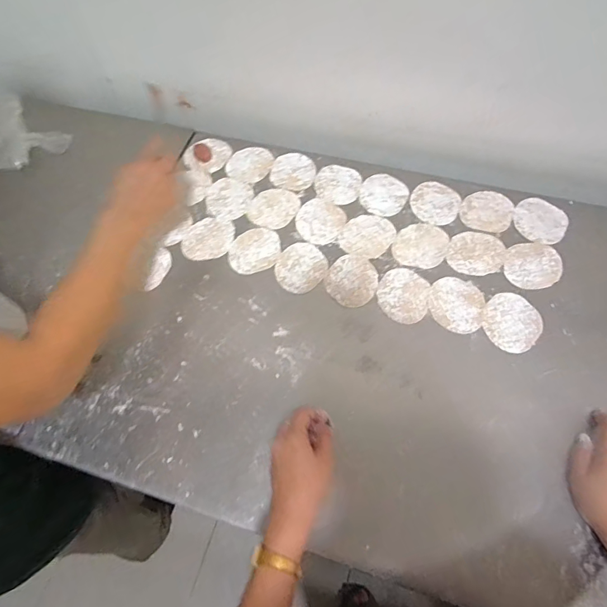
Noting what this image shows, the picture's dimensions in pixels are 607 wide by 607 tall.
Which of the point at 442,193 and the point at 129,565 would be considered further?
the point at 129,565

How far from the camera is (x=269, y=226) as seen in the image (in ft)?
2.313

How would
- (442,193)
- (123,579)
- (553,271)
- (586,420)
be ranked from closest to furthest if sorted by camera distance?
(586,420) < (553,271) < (442,193) < (123,579)

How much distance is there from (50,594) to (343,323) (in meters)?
1.170

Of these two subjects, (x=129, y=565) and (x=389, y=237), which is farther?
(x=129, y=565)

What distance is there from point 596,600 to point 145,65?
1.055 metres

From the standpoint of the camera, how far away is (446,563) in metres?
0.485

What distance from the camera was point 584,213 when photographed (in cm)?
68.0

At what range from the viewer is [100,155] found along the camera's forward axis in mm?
829

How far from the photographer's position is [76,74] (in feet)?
2.640

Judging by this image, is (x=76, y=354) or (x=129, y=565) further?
(x=129, y=565)

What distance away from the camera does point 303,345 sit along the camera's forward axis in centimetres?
60.5

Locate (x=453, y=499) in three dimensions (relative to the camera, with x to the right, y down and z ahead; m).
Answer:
(0.182, 0.238, 0.514)

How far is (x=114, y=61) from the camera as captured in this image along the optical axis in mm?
803

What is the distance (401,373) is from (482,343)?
0.123 metres

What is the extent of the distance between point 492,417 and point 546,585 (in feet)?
0.605

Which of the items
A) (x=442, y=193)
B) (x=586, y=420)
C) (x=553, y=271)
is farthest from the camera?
(x=442, y=193)

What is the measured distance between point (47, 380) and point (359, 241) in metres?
0.464

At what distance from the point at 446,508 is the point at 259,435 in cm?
24.5

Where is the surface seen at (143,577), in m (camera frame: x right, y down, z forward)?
(-0.437, 0.747, 1.154)

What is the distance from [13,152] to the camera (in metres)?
0.754

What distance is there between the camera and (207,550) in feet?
3.971

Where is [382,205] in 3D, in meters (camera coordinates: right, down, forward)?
(0.132, -0.164, 0.711)
